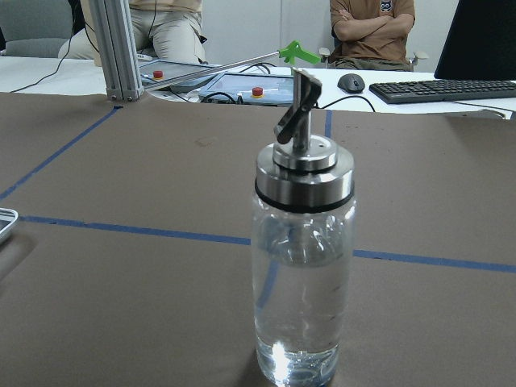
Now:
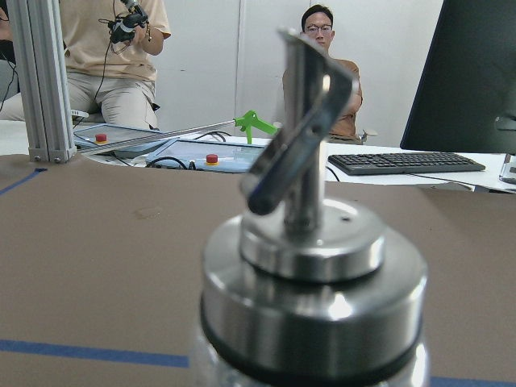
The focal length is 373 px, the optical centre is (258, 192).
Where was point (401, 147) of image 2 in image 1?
[436, 76]
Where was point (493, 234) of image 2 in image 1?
[501, 157]
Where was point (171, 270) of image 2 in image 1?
[227, 184]
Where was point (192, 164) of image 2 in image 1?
[239, 97]
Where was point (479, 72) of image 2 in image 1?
out of view
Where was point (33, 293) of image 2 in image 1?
[134, 198]
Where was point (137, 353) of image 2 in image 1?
[208, 235]
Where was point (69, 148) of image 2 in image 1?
[138, 88]
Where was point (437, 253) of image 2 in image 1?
[444, 173]
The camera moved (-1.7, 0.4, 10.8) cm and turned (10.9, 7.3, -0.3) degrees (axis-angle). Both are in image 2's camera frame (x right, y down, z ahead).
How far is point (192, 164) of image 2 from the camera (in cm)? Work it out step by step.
Same point in image 1: (239, 97)
Lens distortion: small
Without the rotation = (239, 97) rotated by (-10.9, -7.3, 0.3) degrees = (192, 169)
Parallax in y = 169 - 164 = 5 px, too small to triangulate
Depth by eye ≈ 88.9 cm
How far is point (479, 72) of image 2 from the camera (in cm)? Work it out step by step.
Same point in image 1: out of view, so can't triangulate
Depth by eye ≈ 66.6 cm
